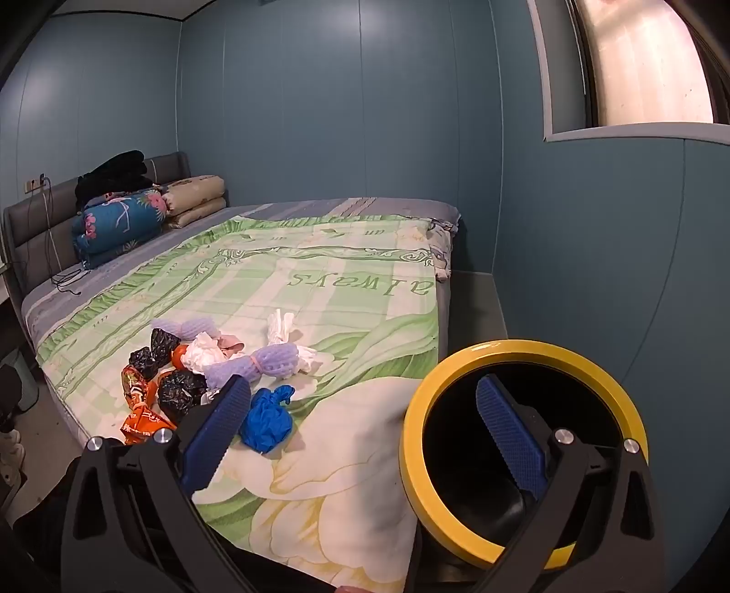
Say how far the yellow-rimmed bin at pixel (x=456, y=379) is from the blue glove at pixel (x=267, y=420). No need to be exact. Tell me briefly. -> It's about 21 centimetres.
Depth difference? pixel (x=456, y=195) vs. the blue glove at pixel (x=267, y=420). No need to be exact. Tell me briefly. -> Pixel (x=456, y=195) is 134 centimetres farther back.
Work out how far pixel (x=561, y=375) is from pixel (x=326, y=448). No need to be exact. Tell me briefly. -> It's about 30 centimetres.
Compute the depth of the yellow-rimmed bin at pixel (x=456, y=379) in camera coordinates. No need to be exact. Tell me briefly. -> Estimated at 29 centimetres.
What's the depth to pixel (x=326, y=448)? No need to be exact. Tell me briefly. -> Roughly 27 centimetres from the viewpoint.
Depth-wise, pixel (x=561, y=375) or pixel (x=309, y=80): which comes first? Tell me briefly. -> Pixel (x=561, y=375), it seems.
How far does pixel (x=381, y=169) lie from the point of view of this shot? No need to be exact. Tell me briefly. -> Its depth is about 168 centimetres.
